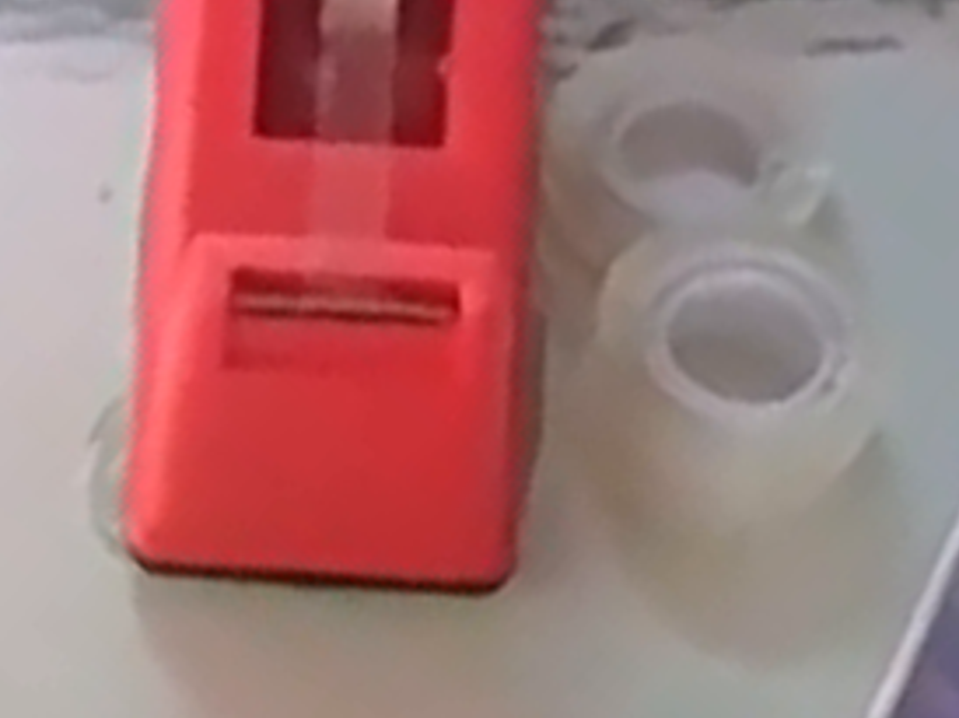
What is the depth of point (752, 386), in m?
0.419
